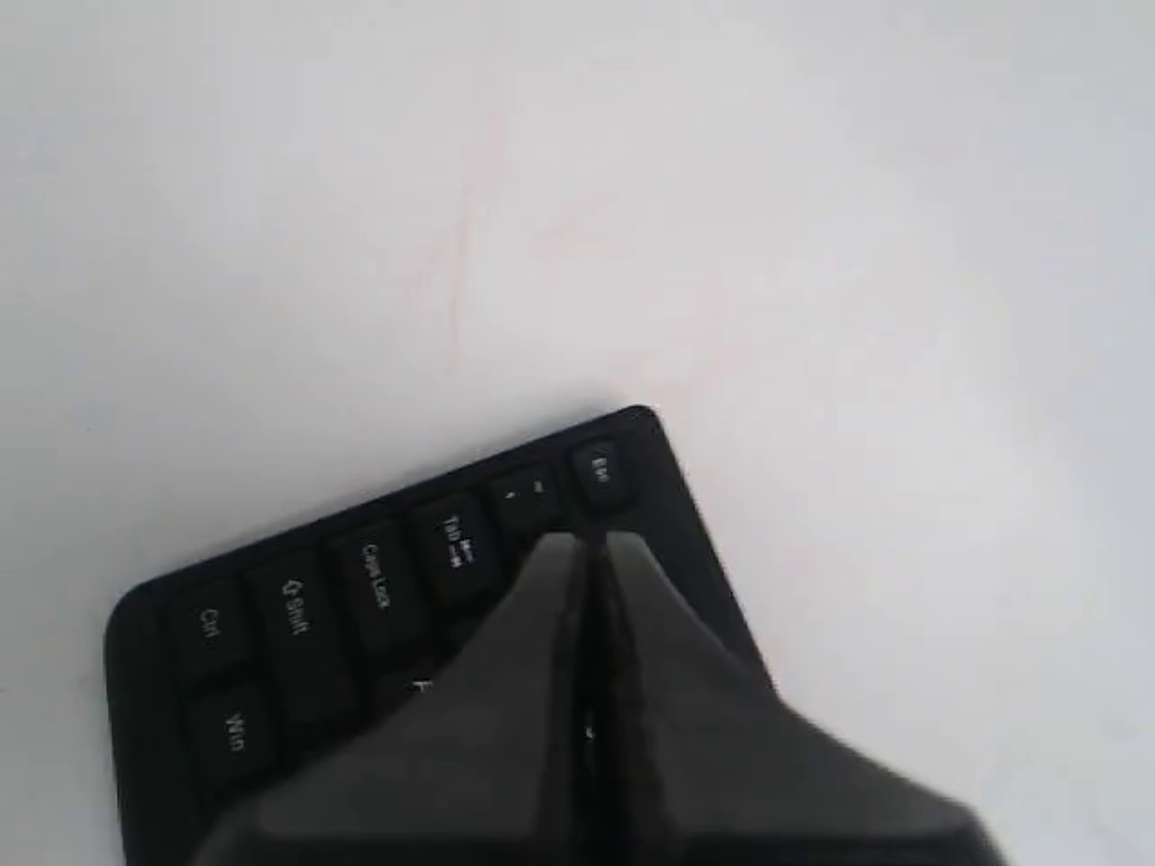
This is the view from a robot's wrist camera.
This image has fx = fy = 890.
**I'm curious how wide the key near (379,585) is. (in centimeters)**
1.6 cm

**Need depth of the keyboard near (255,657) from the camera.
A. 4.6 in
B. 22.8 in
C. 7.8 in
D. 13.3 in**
C.

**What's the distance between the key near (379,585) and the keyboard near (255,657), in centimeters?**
3.1 cm

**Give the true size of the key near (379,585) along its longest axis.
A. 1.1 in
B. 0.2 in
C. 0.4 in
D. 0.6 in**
A.

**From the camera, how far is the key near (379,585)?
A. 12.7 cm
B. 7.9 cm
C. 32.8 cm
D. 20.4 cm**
D.

